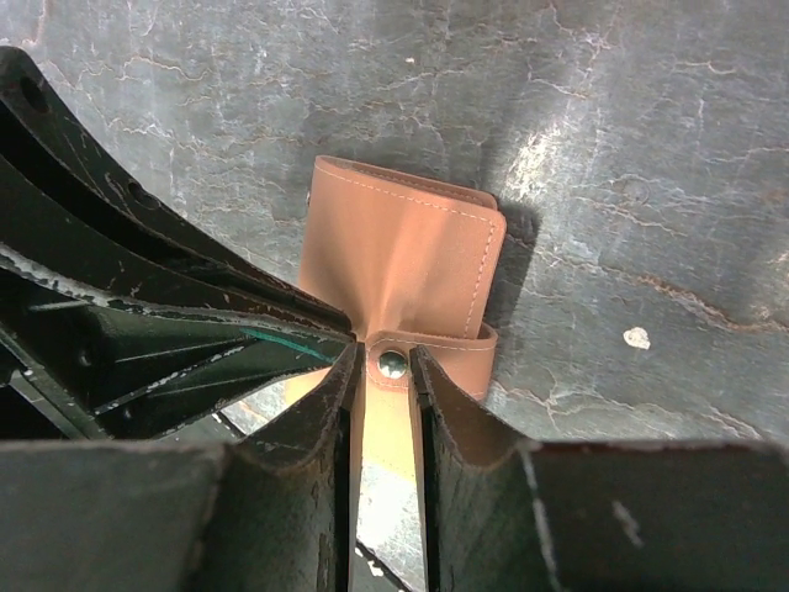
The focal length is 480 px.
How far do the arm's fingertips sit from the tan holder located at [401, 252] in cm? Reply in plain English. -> Distance from the claw tips to the tan holder located at [401, 252] is estimated at 3.3 centimeters.
